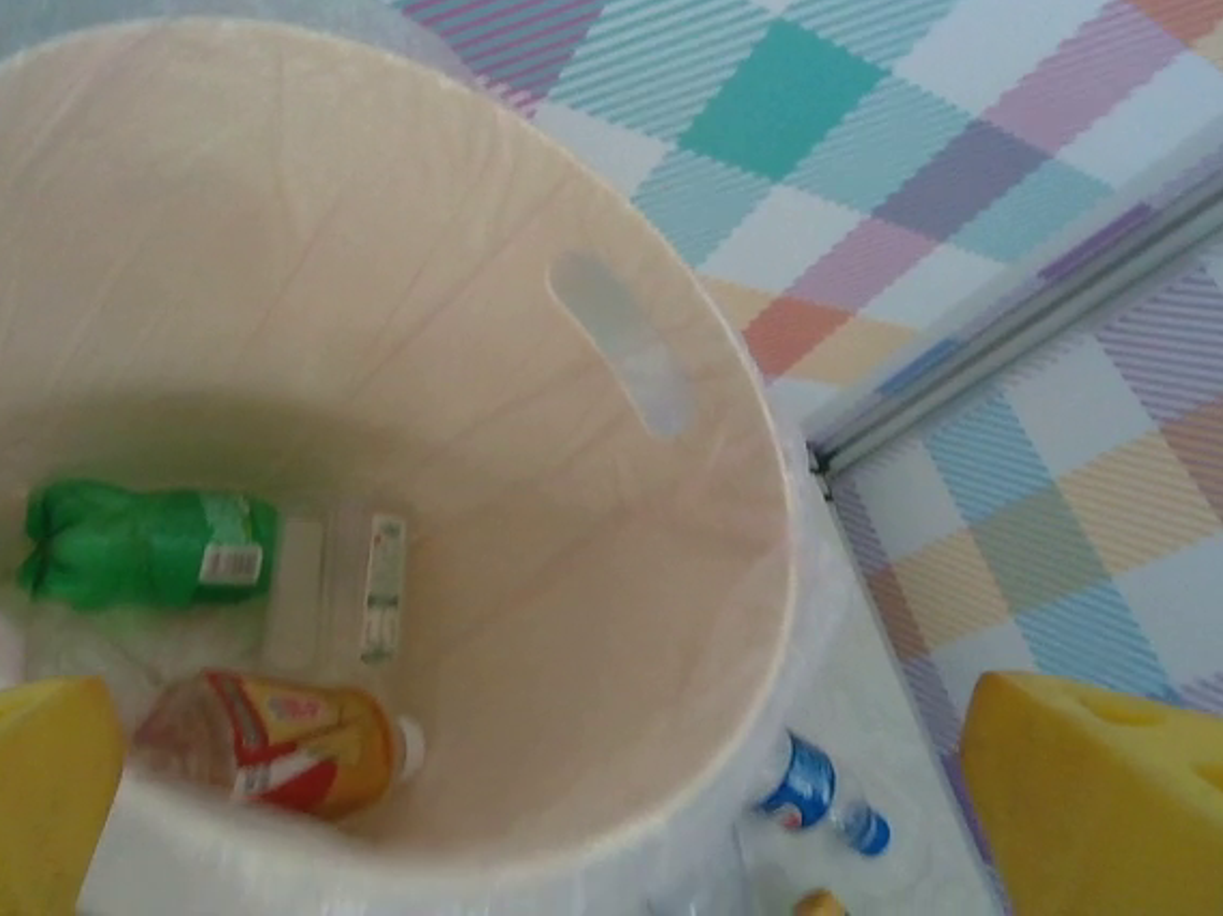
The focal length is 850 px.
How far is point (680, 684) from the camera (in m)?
0.248
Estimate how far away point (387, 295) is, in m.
0.380
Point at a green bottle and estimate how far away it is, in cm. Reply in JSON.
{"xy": [147, 545], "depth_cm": 39.7}
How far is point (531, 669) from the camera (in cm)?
36.5
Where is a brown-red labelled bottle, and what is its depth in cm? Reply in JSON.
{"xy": [276, 747], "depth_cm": 30.9}
